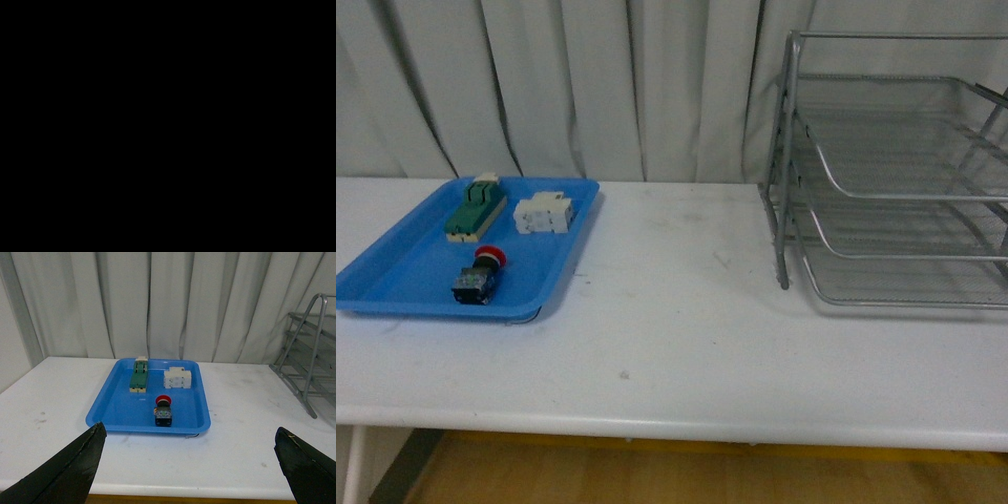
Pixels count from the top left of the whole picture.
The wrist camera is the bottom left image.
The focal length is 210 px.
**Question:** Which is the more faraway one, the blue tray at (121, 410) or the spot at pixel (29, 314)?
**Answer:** The spot at pixel (29, 314)

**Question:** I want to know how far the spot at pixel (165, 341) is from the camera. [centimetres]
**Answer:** About 69.2 centimetres

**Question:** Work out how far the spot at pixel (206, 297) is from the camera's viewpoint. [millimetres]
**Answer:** About 607 millimetres

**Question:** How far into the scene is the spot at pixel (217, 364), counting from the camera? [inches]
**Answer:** About 29.1 inches

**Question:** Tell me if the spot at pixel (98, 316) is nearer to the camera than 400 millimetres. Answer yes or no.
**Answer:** No

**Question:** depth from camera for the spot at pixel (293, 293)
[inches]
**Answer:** About 23.7 inches

